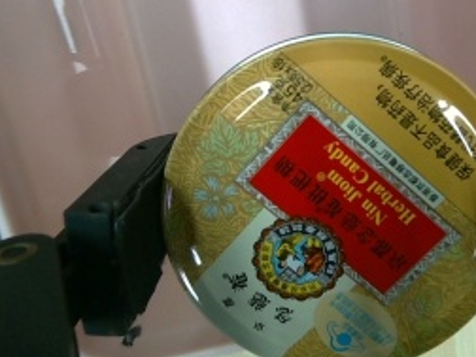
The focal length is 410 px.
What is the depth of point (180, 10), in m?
0.212
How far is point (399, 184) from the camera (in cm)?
6.8
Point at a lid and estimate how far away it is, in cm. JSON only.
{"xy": [340, 212], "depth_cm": 6.9}
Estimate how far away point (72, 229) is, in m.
0.061
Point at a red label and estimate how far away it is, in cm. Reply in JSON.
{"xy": [316, 180], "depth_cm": 6.8}
